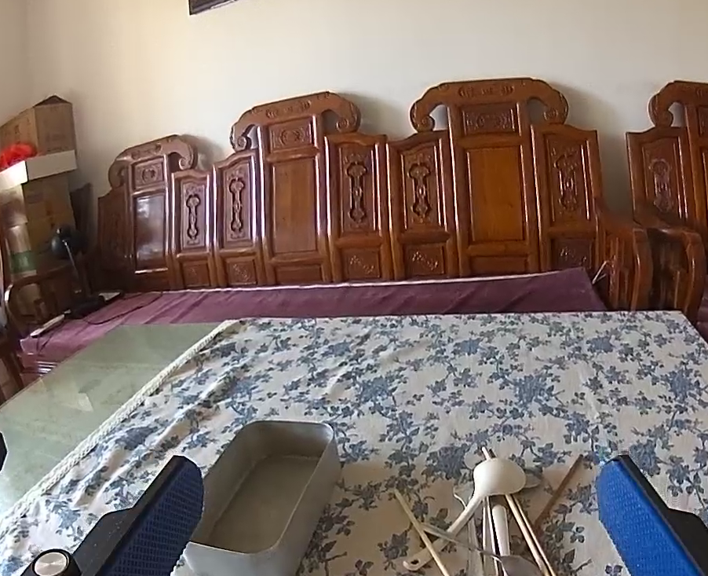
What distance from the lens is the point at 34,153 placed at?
187.5 cm

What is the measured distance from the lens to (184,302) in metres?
1.72

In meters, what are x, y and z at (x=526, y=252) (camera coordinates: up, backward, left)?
(0.119, -1.485, -0.550)

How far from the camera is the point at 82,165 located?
2119mm

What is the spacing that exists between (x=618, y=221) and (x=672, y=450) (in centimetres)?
81.5

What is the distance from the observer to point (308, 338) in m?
0.93

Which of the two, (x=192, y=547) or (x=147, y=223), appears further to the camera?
(x=147, y=223)

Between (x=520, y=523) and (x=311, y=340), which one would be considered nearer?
(x=520, y=523)

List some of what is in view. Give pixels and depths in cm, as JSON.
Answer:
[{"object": "empty grey metal tin", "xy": [268, 515], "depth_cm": 48.1}]

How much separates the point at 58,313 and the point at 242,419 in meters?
1.58

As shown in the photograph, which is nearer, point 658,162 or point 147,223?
point 658,162

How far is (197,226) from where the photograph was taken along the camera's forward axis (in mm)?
1897

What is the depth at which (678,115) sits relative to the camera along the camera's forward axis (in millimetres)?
1270

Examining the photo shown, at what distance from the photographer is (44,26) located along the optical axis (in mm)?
1961

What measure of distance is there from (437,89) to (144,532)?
5.355 feet

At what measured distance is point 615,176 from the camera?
143.4cm

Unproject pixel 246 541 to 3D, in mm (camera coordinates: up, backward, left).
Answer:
(-258, -443, 117)

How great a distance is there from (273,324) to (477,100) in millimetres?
1002
